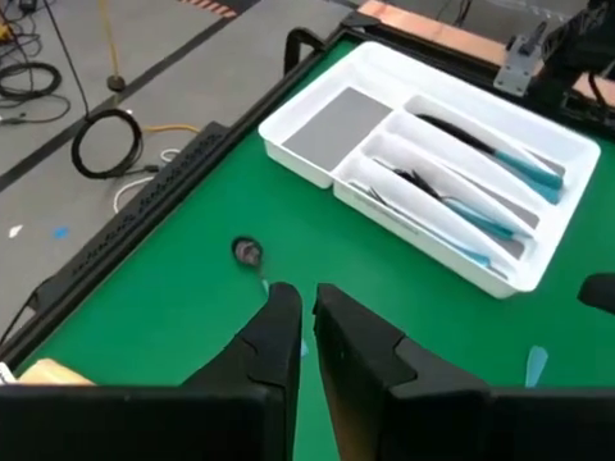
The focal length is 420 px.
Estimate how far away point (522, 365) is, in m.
0.444
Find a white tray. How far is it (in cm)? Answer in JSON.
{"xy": [346, 133], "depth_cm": 62.9}
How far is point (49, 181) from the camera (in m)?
1.669
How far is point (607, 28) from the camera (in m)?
0.558
